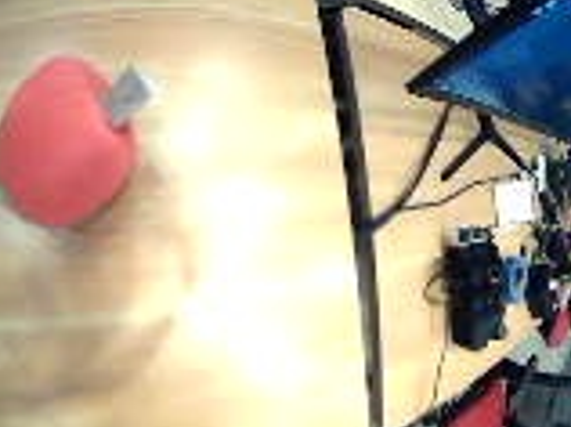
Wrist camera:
I'd like the distance from the camera to the surface at column 471, row 251. Use cm.
Around 39.4cm.
Please tell me the depth of the surface at column 305, row 367 as seen from the camera. Use cm.
Around 26.9cm.
Looking at this photo, what's the depth of the surface at column 95, row 345 (cm)?
Around 20.2cm.
How far is the surface at column 359, row 16 from the surface at column 182, row 52 (cm)?
Around 35.7cm.
Which of the surface at column 413, row 41 and the surface at column 182, row 52 is at the greater distance from the camera?
The surface at column 413, row 41.
What is the distance between the camera and the surface at column 308, row 316 (cm)?
Around 27.9cm.
In three-dimensional space, how far apart are the surface at column 308, row 316 and the surface at column 305, row 367 (cm)?
Around 5.7cm.
What depth does the camera see the surface at column 359, row 16 at (cm)?
Around 42.7cm.
